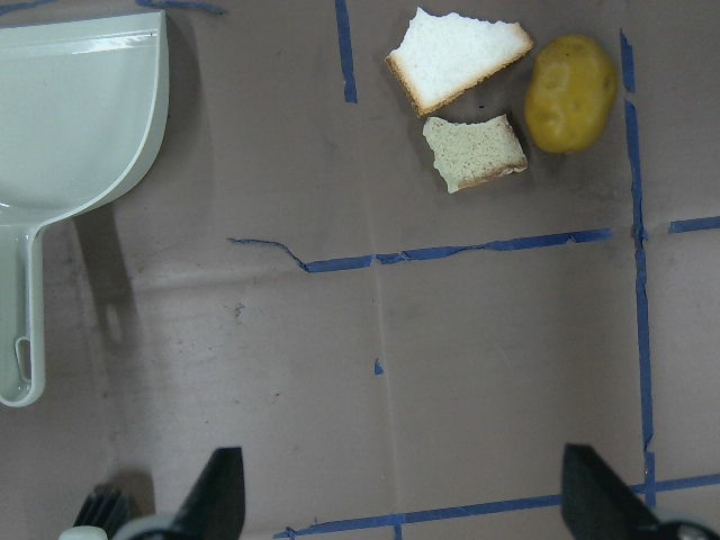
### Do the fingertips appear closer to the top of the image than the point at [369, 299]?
no

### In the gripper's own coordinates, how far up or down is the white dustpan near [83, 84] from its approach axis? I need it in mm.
up: 180 mm

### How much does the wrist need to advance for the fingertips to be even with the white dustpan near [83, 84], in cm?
29.3 cm

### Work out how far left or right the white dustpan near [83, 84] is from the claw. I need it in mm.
left: 244 mm

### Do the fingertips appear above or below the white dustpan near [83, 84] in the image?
below

